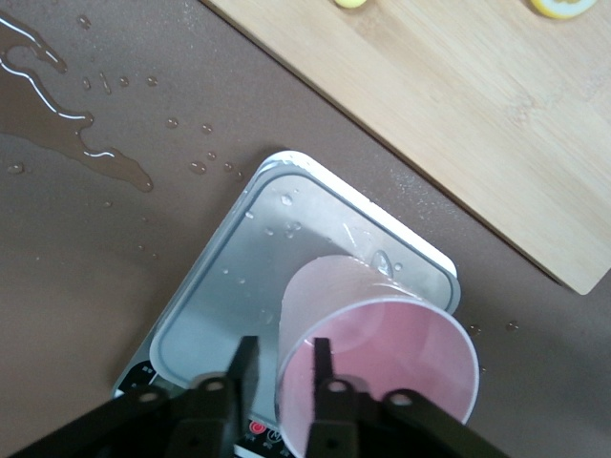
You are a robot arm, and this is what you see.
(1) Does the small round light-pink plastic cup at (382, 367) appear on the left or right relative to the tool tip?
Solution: right
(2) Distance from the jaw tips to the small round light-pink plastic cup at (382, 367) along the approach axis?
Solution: approx. 0.029 meters
